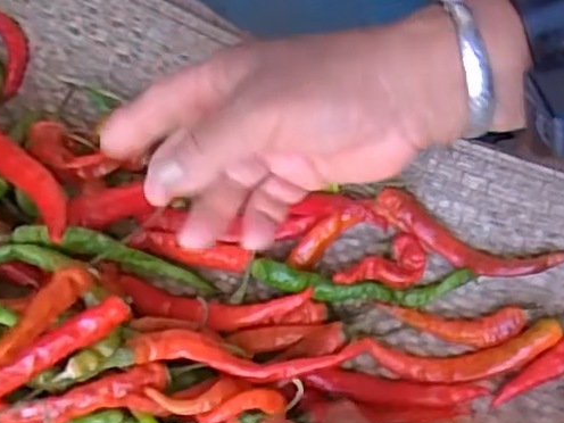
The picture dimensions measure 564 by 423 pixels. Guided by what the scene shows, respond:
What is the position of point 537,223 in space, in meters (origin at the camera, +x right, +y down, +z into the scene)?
(0.139, 0.007, 0.371)

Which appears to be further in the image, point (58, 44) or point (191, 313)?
point (58, 44)

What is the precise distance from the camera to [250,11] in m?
0.987

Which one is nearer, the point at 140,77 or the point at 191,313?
the point at 191,313

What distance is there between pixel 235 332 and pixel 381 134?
0.158m

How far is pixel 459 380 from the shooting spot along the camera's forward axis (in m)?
0.359

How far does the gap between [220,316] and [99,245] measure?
2.69 inches

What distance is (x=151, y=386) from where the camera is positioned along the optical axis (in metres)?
0.351

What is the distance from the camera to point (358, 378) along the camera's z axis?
0.373 metres

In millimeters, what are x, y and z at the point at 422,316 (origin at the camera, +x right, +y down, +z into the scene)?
(76, 56, 378)

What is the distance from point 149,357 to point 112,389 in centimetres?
2.0

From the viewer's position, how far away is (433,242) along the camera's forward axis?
380mm

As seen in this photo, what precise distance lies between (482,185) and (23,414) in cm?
24.0

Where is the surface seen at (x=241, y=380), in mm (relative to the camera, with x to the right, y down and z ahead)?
(-15, 79, 354)

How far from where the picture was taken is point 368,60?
262mm

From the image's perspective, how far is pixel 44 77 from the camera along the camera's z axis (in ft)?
1.581

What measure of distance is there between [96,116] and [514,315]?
0.894 ft

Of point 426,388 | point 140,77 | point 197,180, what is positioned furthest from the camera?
point 140,77

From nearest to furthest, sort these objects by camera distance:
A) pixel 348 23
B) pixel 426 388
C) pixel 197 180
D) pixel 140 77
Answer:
pixel 197 180
pixel 426 388
pixel 140 77
pixel 348 23

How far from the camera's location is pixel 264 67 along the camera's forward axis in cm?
27.4

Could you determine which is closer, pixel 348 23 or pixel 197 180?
pixel 197 180

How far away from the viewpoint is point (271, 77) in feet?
0.887

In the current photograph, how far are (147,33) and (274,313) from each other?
19.8cm
